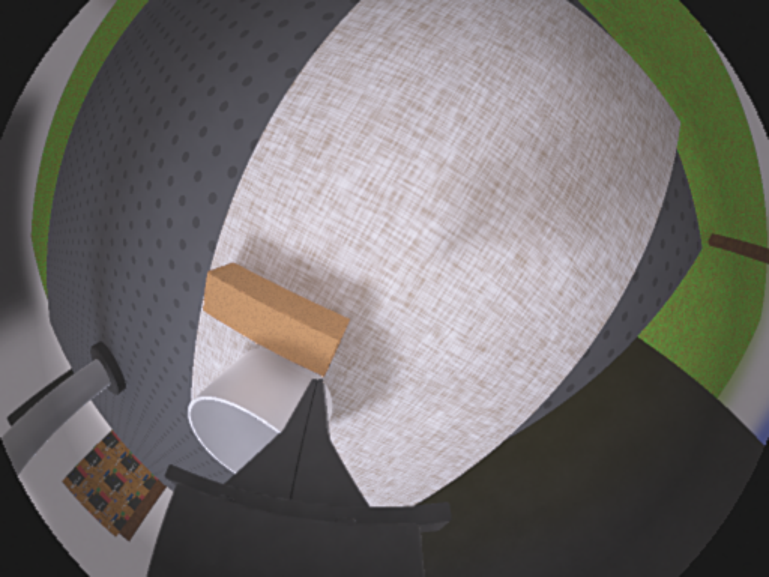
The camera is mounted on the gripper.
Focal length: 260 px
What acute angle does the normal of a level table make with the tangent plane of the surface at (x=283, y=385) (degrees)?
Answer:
2°.
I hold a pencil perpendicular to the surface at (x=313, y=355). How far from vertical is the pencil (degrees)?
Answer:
0°.
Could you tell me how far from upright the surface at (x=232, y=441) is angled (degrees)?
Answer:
2°.
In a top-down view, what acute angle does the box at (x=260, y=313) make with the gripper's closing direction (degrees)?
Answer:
25°.
